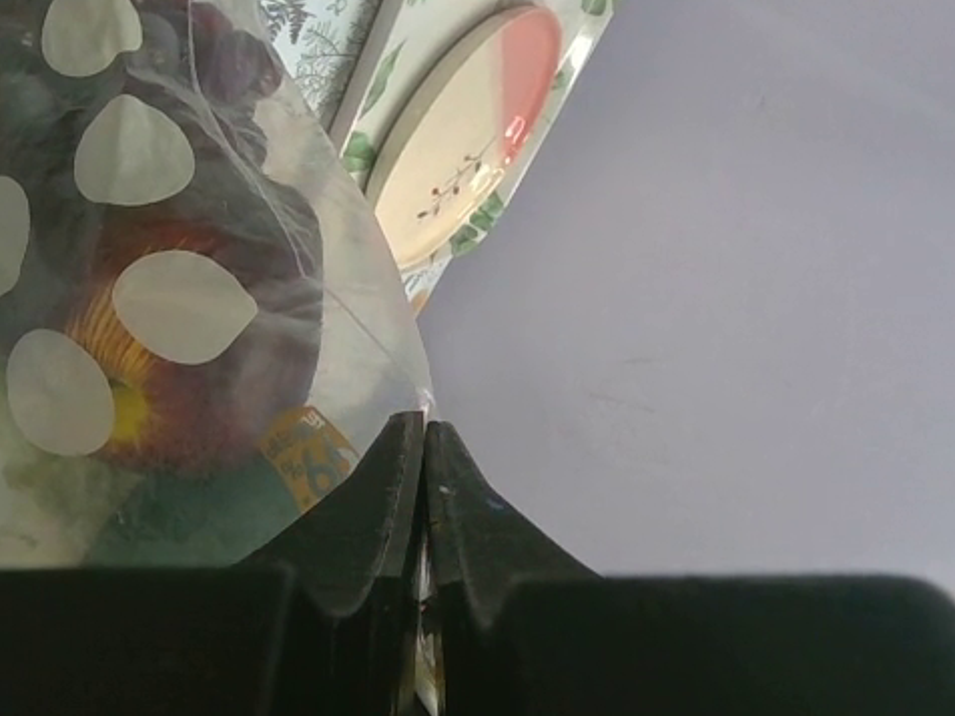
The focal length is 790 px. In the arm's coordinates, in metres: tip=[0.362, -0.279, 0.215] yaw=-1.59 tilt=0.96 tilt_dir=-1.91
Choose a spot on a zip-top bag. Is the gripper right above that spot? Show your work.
Zip-top bag: pixel (125, 167)
Spot straight below the gripper: (243, 300)
Error right in the picture ≈ 0.009 m (measured in the arm's xy plane; from this camera angle, the point appears left of the landing spot)
Error up in the picture ≈ 0.001 m
Picture right, in the arm's axes = (cos(yaw), sin(yaw)) = (cos(-1.59), sin(-1.59)) = (-0.019, -1.000)
Picture up, in the arm's axes = (-sin(yaw), cos(yaw)) = (1.000, -0.019)
Move = error right · picture right + error up · picture up = 0.009 · (-0.019, -1.000) + 0.001 · (1.000, -0.019) = (0.001, -0.009) m
Target = tip + move = (0.362, -0.279) + (0.001, -0.009) = (0.363, -0.288) m
Length of the move = √(0.001² + (-0.009)²) = 0.009 m
Lined up (within 0.02 m)? 0.009 < 0.02, so yes
